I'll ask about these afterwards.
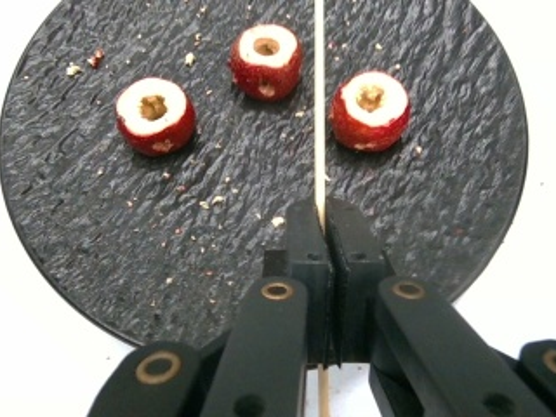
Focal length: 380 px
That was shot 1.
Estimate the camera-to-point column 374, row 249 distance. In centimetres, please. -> 7.5 cm
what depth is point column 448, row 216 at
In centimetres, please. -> 13.9 cm
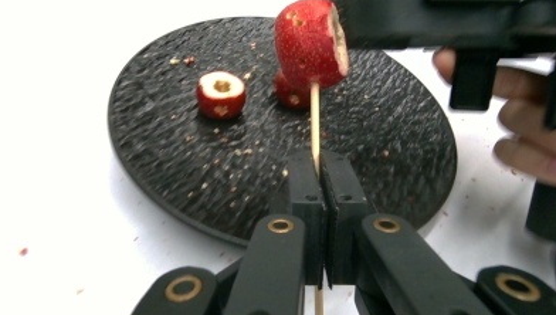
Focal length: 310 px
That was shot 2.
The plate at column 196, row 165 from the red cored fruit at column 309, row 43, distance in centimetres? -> 9.5 cm
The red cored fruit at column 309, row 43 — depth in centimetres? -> 8.6 cm
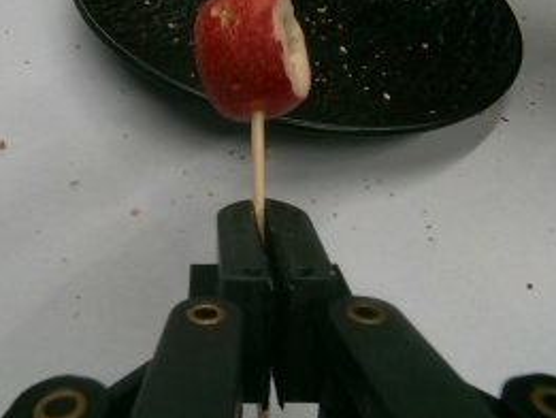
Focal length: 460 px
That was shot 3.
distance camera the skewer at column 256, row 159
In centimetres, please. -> 10.2 cm
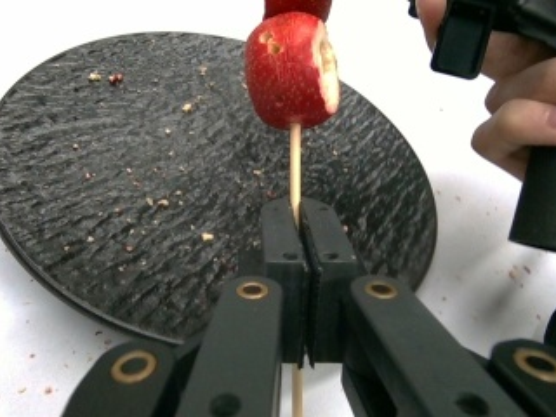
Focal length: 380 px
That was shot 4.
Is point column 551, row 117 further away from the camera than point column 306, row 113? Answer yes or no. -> yes
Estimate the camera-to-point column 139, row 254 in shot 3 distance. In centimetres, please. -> 14.0 cm
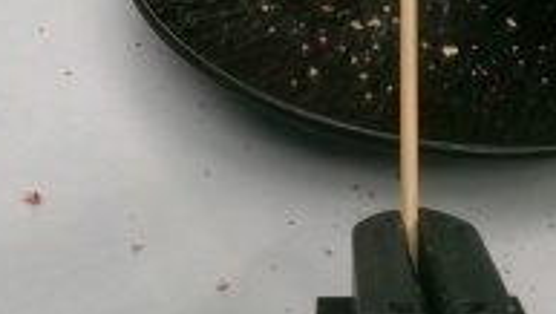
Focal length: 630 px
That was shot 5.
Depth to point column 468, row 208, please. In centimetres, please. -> 16.1 cm
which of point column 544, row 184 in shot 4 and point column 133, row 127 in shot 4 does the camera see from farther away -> point column 133, row 127 in shot 4
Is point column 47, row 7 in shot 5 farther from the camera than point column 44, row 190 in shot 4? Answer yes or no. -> yes
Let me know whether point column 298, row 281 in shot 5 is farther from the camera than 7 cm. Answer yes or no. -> yes
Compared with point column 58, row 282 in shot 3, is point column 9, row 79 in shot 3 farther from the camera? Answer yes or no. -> yes
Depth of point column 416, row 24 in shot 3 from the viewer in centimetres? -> 23.8 cm
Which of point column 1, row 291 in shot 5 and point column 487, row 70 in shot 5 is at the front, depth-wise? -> point column 1, row 291 in shot 5
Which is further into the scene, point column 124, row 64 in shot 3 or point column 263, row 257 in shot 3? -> point column 124, row 64 in shot 3
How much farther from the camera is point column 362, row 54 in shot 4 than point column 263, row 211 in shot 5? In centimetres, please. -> 18.7 cm
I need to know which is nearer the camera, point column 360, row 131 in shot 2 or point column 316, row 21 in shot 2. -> point column 316, row 21 in shot 2
